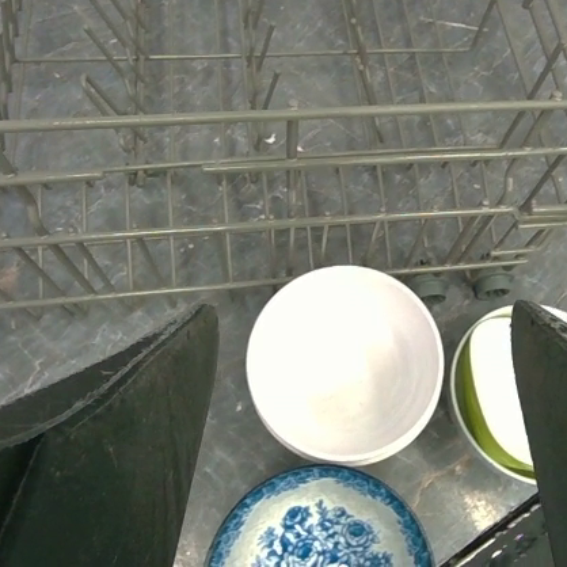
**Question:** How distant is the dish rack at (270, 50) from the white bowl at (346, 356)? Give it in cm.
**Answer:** 31.9 cm

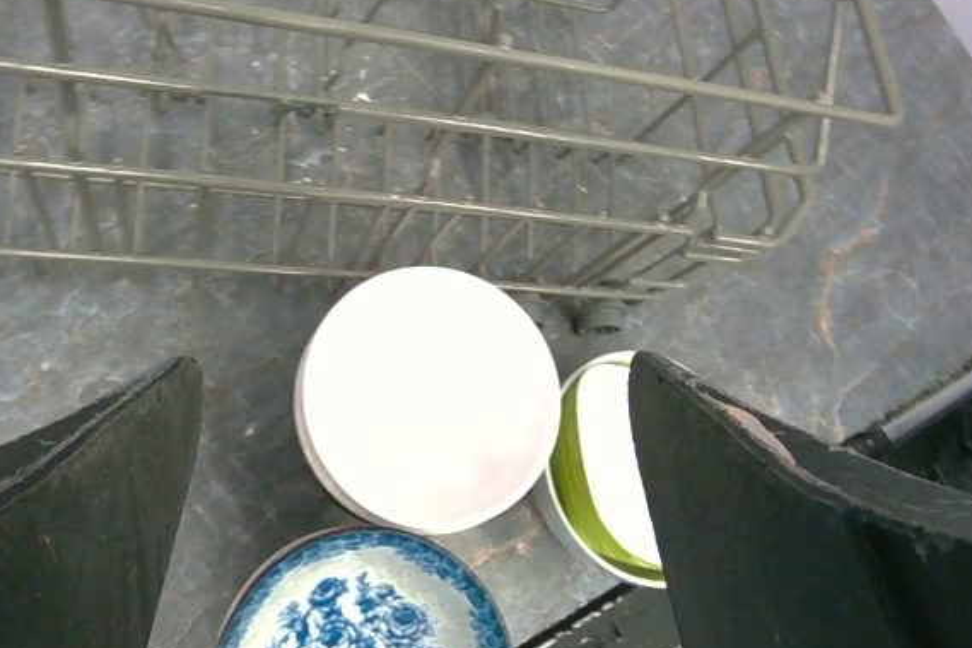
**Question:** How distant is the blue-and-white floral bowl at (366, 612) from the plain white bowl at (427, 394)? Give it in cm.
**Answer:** 10.2 cm

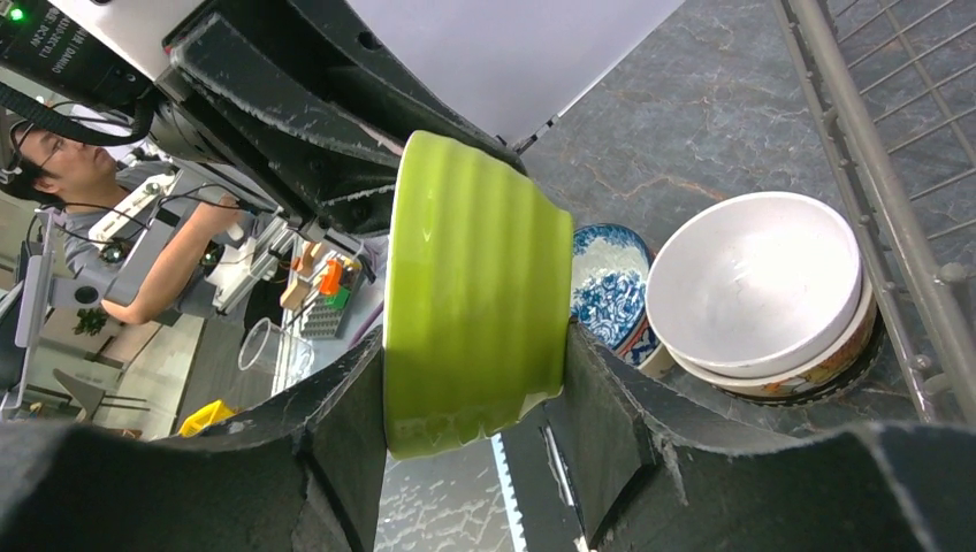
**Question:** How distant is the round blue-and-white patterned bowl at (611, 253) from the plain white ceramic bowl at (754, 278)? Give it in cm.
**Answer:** 10.8 cm

